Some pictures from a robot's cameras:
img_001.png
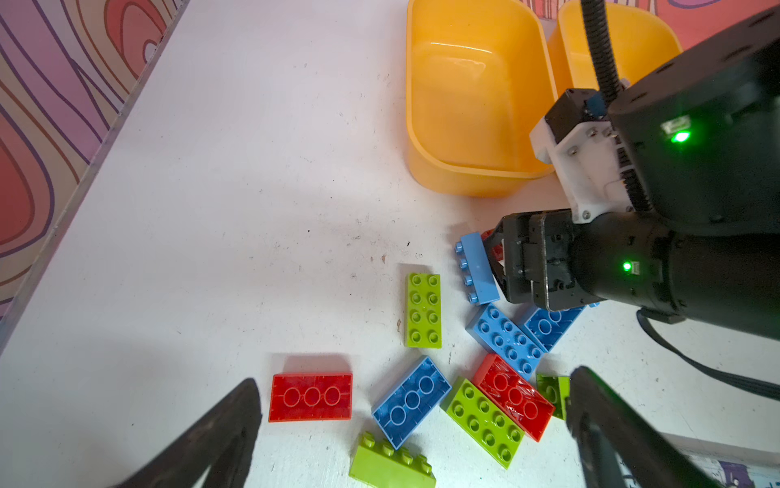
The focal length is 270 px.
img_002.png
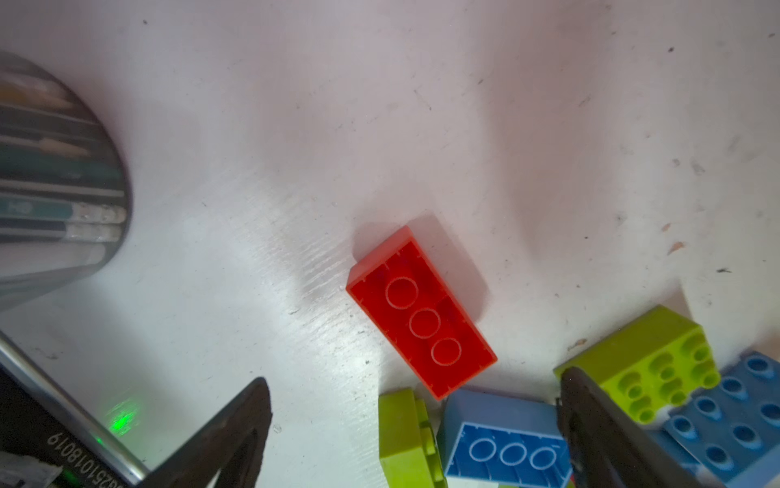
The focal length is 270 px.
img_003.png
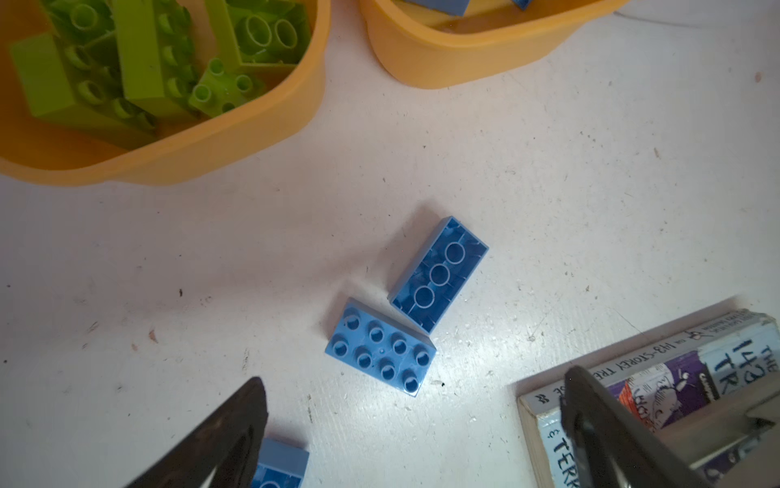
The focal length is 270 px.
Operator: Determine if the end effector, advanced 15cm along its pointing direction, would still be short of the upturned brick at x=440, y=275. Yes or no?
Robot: No.
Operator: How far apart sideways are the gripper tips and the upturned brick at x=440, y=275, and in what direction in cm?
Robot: right: 3.1
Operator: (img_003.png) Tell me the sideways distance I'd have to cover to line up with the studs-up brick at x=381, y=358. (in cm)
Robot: left: 0.6
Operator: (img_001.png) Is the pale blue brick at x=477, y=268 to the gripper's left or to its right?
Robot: right
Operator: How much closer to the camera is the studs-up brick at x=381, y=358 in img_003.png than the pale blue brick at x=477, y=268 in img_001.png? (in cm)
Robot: 9.5
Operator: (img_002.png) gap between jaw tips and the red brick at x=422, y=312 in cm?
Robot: 3.2
